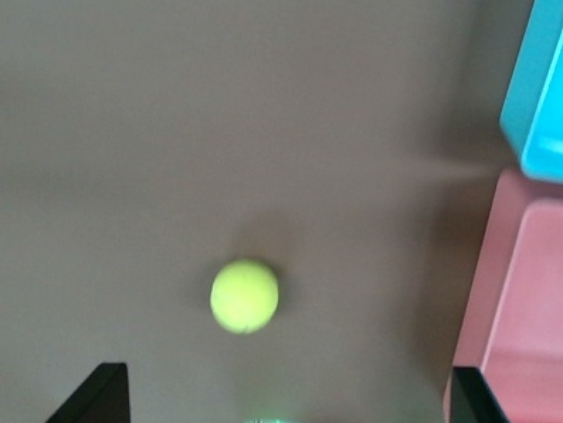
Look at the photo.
For the fingertips to be even with the yellow-green tennis ball at x=244, y=290, the arm must advance 14.2 in.
To line up with the yellow-green tennis ball at x=244, y=290, the gripper must shift left.
